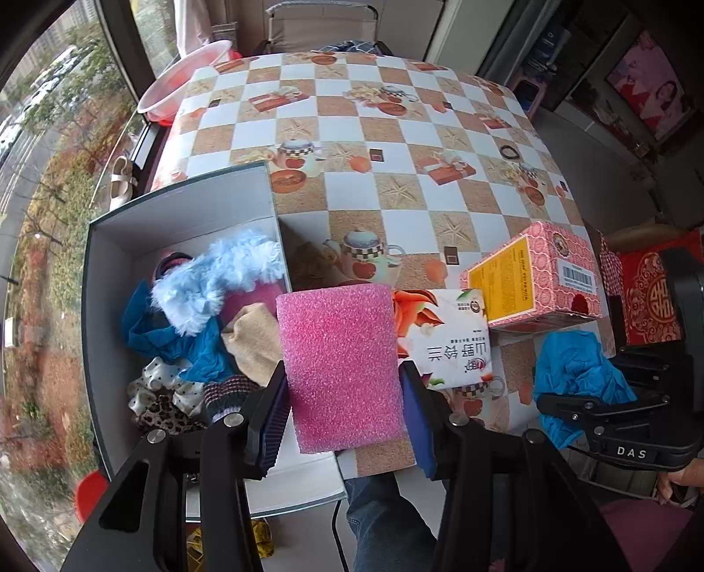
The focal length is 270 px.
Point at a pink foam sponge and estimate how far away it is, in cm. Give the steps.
Pixel: (338, 334)
Endpoints: (287, 374), (397, 361)
Apparent size = √((397 − 287)² + (374 − 361)²) = 111 px
Physical size ≈ 4.3 cm
Depth = focal length × physical size / apparent size = 270 × 4.3 / 111 = 10.5 cm
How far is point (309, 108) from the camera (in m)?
0.355
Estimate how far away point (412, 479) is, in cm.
74.1
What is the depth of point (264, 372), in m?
0.212
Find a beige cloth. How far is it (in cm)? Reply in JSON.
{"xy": [250, 336], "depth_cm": 20.7}
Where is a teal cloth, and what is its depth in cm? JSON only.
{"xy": [211, 364], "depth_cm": 22.6}
